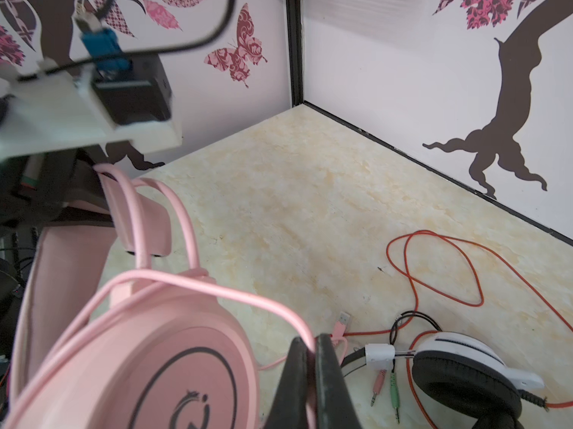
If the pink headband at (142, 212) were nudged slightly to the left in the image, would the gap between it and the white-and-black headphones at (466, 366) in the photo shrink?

no

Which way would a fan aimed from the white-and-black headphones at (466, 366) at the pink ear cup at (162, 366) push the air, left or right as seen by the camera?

left

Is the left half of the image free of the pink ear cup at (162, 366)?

no

